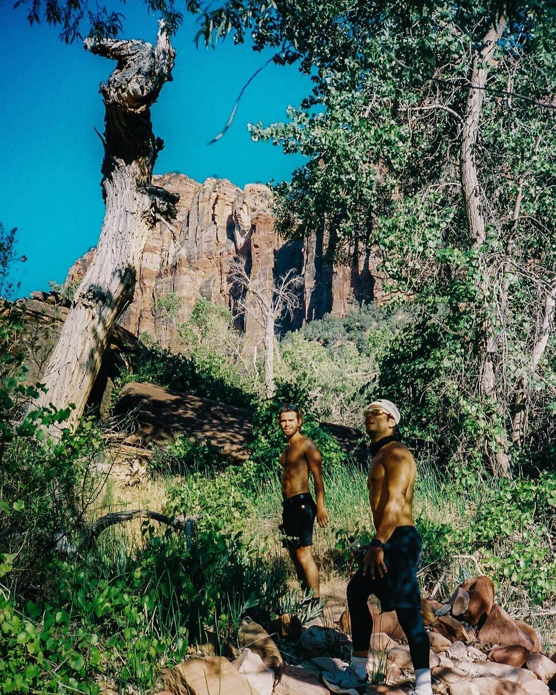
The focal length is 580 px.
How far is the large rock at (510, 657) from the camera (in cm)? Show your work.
Edge pixels: (490, 650), (527, 658)
Physical size ~ 24.5 cm
Size in the image = sqrt((527 - 490)**2 + (658 - 650)**2) = 38 px
Distance = focal length * physical size / size in the image = 580 * 24.5 / 38 = 373.9 cm
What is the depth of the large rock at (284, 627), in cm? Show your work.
Edge pixels: (266, 627), (302, 627)
Physical size ~ 24.2 cm
Size in the image = 302 - 266 = 36 px
Distance = focal length * physical size / size in the image = 580 * 24.2 / 36 = 389.9 cm
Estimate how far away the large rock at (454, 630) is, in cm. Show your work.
Edge pixels: (435, 617), (470, 641)
Physical size ~ 30.1 cm
Size in the image = sqrt((470 - 435)**2 + (641 - 617)**2) = 42 px
Distance = focal length * physical size / size in the image = 580 * 30.1 / 42 = 415.7 cm
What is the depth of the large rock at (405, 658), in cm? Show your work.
Edge pixels: (387, 658), (439, 658)
Physical size ~ 33.1 cm
Size in the image = 439 - 387 = 52 px
Distance = focal length * physical size / size in the image = 580 * 33.1 / 52 = 369.2 cm
